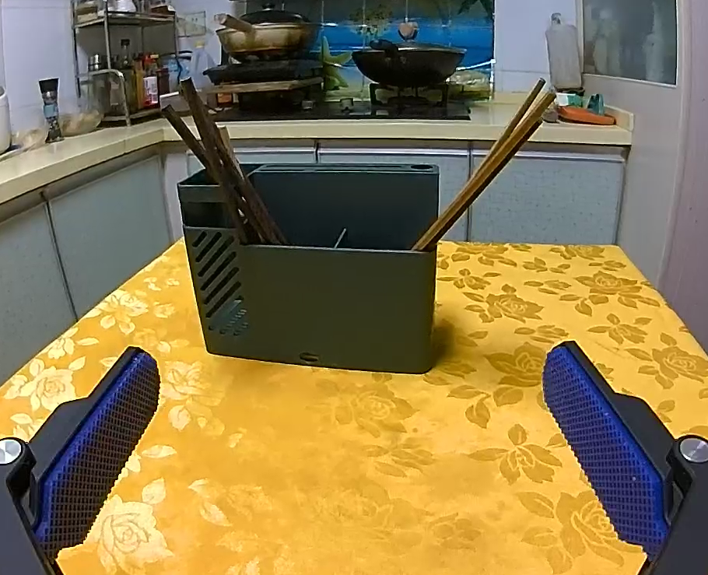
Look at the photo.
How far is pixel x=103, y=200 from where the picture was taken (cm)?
Its depth is about 99.2 centimetres.
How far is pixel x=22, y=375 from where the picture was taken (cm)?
Its depth is about 38.6 centimetres.
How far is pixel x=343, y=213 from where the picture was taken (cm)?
Its depth is about 39.7 centimetres.
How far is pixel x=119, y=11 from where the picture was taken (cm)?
Its depth is about 118.5 centimetres.
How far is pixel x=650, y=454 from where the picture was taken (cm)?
Its depth is about 7.3 centimetres.
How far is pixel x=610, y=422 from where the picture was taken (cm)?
Its depth is about 8.3 centimetres.
